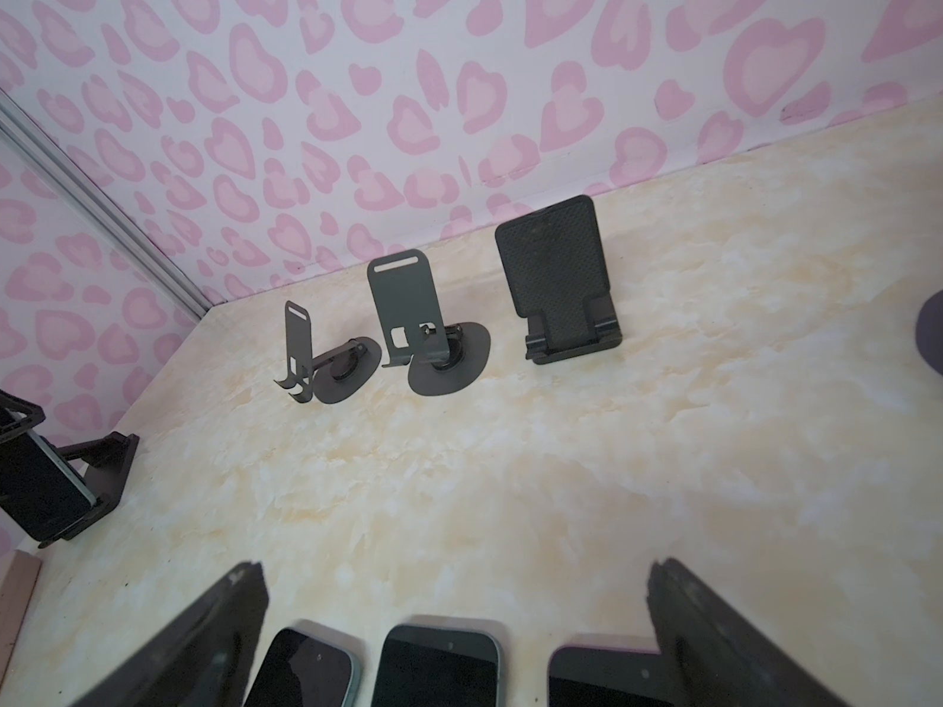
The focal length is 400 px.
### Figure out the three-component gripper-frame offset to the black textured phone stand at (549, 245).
Estimate: 7.1 cm to the right, 2.8 cm up and 21.9 cm forward.

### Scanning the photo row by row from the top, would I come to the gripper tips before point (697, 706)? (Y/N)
Y.

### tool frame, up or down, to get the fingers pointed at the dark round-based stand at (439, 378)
In the gripper frame, pointing straight at the dark round-based stand at (439, 378) requires the gripper to move down.

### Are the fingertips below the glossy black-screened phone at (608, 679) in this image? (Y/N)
N.

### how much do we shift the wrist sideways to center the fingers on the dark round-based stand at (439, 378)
My estimate is 0.9 cm to the left.

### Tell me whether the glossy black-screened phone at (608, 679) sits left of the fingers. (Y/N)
N

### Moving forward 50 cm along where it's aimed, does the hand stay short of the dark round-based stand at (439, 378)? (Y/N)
N

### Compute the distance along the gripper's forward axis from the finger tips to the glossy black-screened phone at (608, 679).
3.5 cm from the fingertips.

